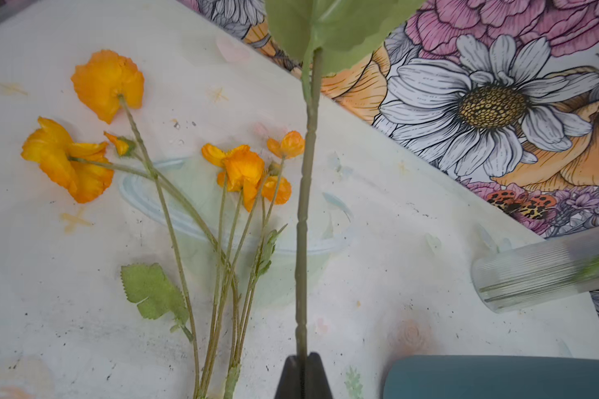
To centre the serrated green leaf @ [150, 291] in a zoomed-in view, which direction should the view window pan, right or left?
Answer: left
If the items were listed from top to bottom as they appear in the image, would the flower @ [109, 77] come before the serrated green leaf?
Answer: yes
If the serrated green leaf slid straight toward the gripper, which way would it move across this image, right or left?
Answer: right
